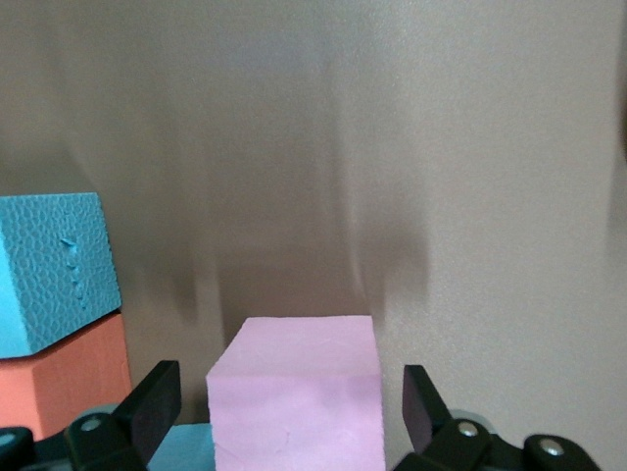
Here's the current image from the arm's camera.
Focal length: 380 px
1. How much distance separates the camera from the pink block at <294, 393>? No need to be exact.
13 cm
